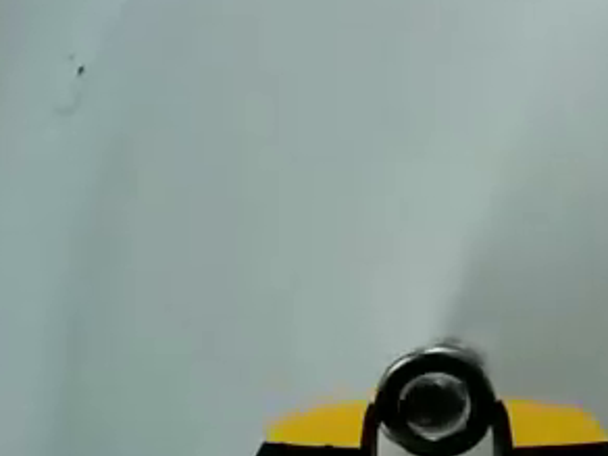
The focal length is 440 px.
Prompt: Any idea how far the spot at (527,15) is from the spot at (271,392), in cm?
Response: About 24.0 cm

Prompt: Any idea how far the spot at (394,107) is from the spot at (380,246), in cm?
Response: About 7.1 cm

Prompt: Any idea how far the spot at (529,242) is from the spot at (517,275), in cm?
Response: About 1.6 cm

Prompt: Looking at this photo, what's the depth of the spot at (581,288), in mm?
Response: About 164 mm

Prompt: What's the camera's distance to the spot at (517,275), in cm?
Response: About 17.7 cm

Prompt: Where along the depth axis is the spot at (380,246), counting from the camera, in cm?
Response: About 20.6 cm

